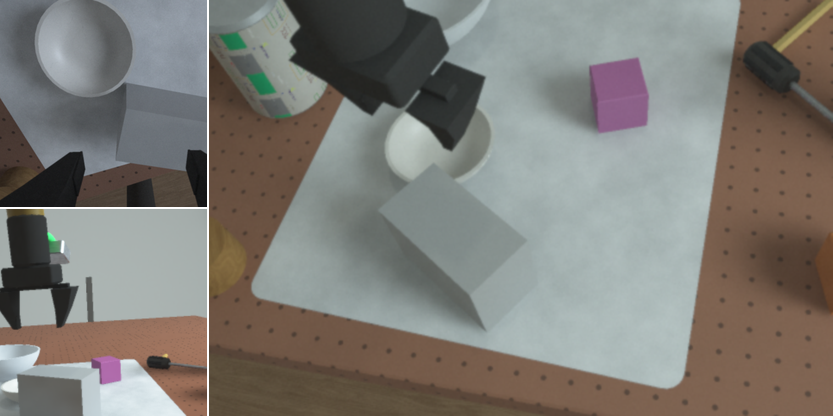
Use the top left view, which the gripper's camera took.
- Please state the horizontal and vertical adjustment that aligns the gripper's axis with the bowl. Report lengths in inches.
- Correction is 1.8 inches left and 1.5 inches up.
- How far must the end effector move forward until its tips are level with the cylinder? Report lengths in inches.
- Roughly 3.2 inches ahead of the tips.
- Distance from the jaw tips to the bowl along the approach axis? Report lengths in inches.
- Looks like 4.6 inches.
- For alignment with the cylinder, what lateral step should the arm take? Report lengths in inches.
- It comes to 5.5 inches left.
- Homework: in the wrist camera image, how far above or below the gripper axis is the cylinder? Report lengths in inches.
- I'd say 4.3 inches down.
